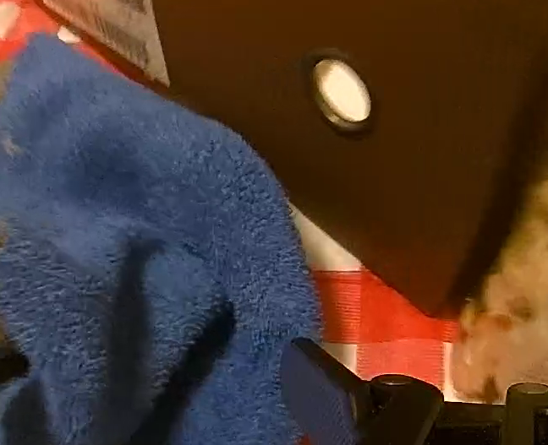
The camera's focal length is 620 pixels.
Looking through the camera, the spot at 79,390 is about 14.1 centimeters away.
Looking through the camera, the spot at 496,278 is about 15.4 centimeters away.
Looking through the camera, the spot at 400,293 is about 19.6 centimeters away.
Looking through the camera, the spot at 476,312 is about 16.9 centimeters away.
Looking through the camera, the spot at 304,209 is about 21.1 centimeters away.
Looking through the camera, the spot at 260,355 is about 15.7 centimeters away.
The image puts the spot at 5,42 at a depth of 26.9 centimeters.
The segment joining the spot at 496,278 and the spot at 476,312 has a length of 1.8 centimeters.
